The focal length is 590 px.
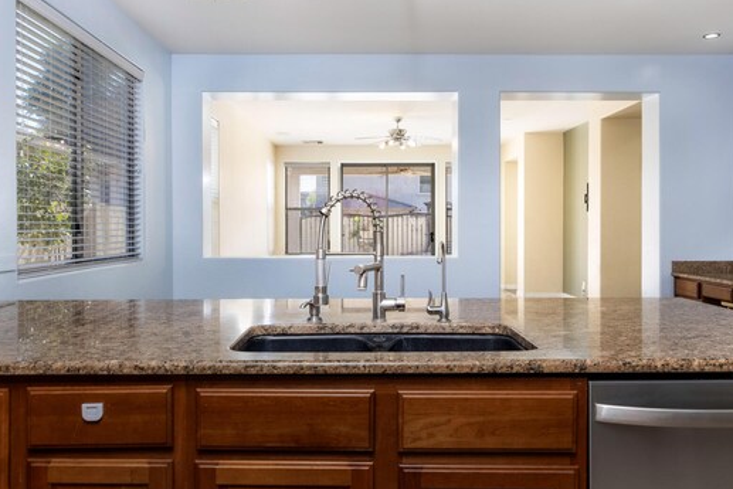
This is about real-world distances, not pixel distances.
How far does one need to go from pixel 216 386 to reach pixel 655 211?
169 inches

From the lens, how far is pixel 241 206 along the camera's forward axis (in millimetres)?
7152

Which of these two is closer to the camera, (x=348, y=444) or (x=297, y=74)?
(x=348, y=444)

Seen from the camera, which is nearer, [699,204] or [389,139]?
[699,204]

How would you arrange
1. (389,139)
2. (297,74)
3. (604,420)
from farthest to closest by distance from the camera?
(389,139), (297,74), (604,420)

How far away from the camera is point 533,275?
891 centimetres

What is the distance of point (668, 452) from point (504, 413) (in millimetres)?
352

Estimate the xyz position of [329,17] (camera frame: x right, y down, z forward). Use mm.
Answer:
(-233, -1435, 3695)

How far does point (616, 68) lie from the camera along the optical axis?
4.55 m

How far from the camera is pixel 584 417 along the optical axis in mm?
1256

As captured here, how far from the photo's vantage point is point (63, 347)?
1355 mm

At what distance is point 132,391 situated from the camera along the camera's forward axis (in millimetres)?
1239

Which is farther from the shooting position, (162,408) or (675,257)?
(675,257)

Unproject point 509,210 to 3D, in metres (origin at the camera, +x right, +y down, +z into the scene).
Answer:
(2.56, -0.61, 10.54)

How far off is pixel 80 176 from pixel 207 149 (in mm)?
1603

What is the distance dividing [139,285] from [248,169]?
3.74 meters

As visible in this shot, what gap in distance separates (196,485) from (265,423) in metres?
0.20

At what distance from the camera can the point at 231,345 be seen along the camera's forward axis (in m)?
1.43

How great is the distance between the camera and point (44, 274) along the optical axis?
2819 mm

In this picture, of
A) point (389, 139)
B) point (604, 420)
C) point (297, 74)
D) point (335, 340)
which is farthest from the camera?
point (389, 139)

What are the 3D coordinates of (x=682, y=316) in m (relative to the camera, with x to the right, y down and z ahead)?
(0.96, 0.22, 1.81)

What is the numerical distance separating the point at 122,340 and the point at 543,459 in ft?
3.30

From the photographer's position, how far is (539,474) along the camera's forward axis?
4.10 ft
